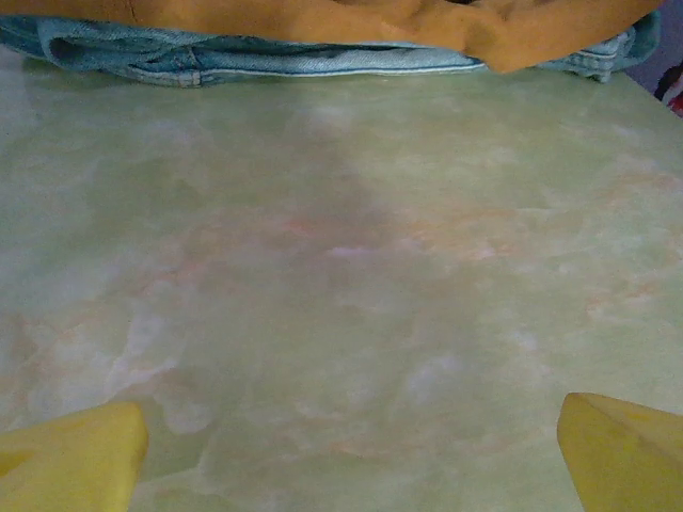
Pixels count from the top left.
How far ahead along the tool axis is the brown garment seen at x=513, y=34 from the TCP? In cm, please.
Approximately 16.4 centimetres
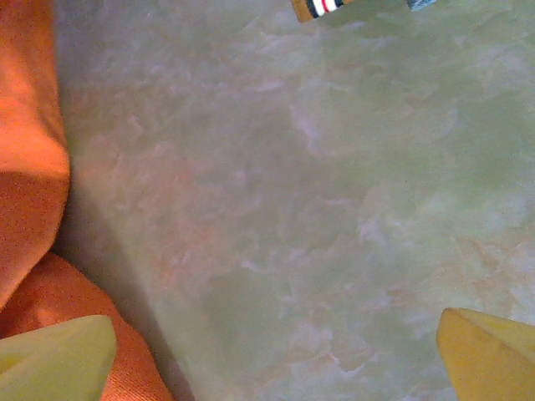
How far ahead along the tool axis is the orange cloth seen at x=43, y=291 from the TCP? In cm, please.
Approximately 10.2 centimetres
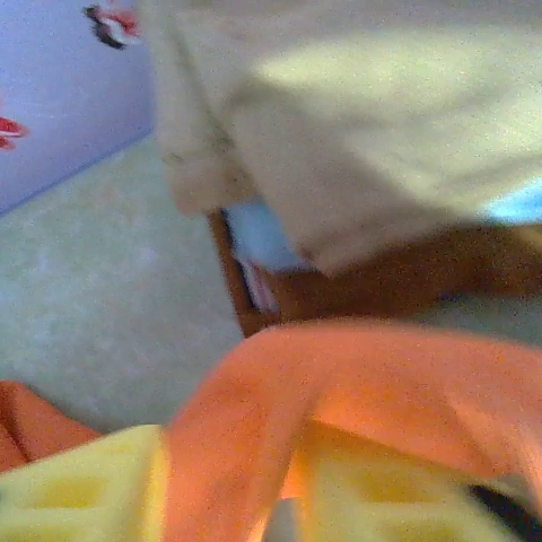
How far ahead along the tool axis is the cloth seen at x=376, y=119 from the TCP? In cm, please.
Approximately 10.4 centimetres
